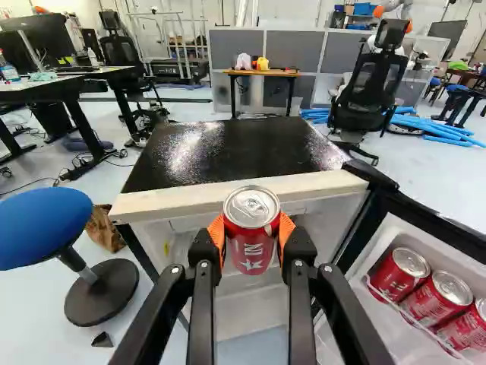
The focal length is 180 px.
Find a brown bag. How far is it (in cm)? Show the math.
Position in the image: (105, 229)
Opposite edges: (93, 205), (111, 252)
Size in pixels = √((111 - 93)² + (252 - 205)²) = 50 px
True size ≈ 29.6 cm
Depth = focal length · true size / size in pixels = 180 · 29.6 / 50 = 106.6 cm
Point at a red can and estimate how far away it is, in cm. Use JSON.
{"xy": [252, 242], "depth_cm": 16.4}
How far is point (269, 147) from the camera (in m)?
0.431
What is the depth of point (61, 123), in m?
2.489
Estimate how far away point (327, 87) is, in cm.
286.2
